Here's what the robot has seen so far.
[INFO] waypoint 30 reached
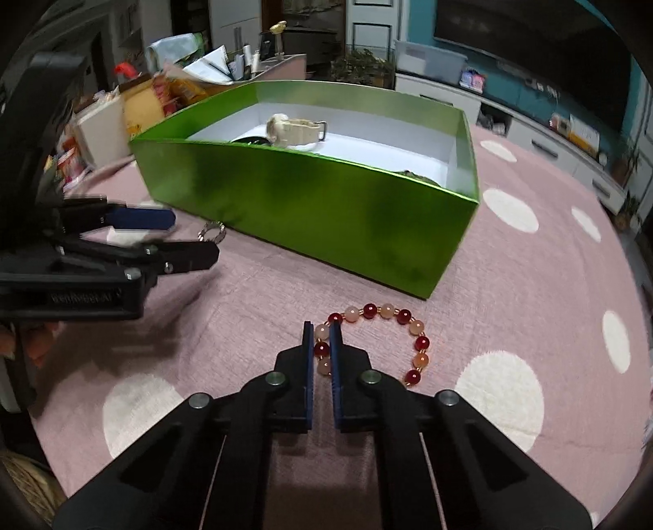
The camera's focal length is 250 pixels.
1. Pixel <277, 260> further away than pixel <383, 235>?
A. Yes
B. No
A
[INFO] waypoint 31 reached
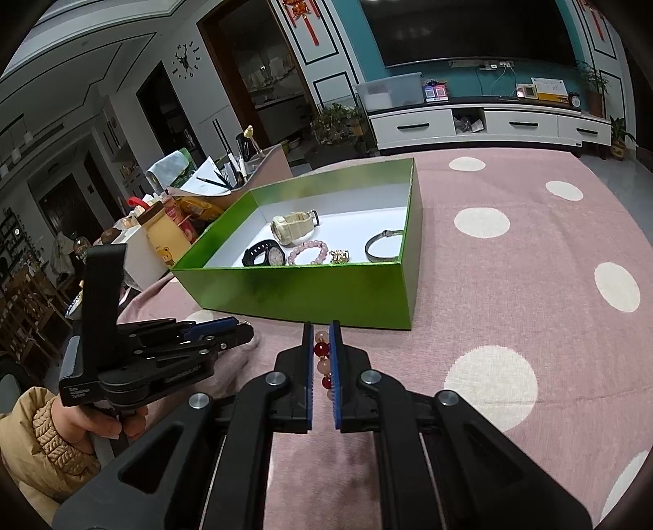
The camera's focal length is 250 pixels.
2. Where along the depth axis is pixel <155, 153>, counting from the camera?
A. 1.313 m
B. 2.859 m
B
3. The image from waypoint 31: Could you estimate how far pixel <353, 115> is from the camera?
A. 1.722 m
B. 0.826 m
A
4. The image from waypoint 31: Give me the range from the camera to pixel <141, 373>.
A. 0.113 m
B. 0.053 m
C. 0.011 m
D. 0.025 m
A
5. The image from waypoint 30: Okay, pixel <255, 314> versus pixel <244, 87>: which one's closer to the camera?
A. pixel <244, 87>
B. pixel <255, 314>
B
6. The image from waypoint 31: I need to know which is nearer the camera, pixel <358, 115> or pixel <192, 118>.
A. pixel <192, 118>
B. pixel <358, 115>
B
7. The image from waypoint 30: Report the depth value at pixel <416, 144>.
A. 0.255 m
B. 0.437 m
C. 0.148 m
A
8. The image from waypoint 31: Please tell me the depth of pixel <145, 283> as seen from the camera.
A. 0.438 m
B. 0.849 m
A
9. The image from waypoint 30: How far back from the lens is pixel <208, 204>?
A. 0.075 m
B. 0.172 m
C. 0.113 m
B
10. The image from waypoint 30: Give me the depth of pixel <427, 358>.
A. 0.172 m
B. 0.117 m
B
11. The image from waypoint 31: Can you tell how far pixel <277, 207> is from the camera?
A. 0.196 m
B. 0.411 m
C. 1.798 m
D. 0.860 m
B
